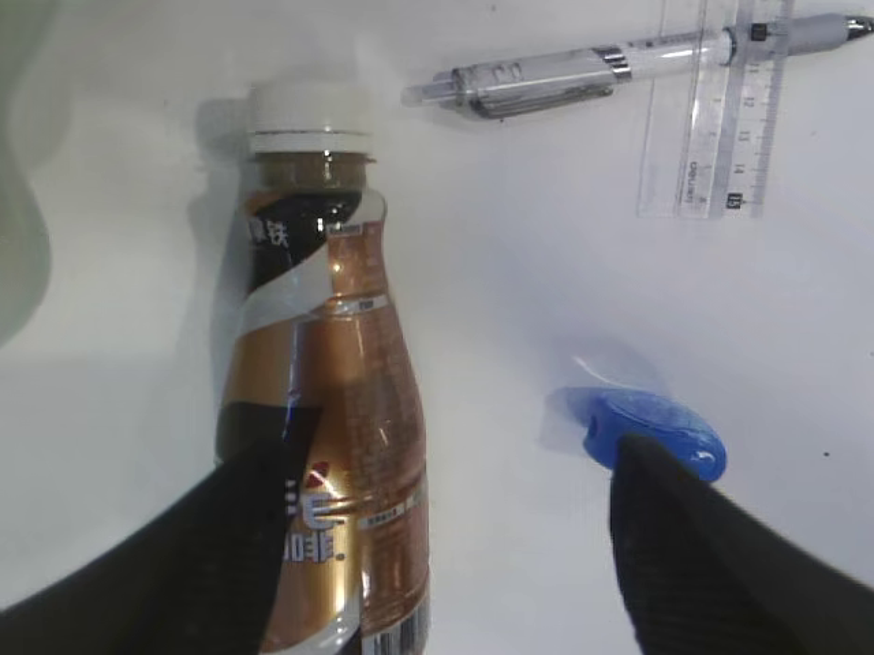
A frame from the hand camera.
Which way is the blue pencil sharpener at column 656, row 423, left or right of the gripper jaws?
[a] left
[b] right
[b]
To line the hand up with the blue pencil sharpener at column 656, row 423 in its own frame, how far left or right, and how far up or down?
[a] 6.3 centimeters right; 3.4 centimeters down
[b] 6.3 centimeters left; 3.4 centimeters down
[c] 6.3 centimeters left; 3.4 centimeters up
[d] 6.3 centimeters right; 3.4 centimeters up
[a]
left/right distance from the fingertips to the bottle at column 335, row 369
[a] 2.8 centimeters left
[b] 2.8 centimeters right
[a]
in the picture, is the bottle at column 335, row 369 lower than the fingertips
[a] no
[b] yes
[a]
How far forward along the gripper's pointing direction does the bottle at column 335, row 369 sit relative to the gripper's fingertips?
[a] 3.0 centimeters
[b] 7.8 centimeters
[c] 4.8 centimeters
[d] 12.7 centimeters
[c]
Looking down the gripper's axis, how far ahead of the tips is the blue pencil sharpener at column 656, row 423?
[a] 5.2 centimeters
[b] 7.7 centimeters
[b]
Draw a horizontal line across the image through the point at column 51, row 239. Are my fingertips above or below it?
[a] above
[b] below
[b]
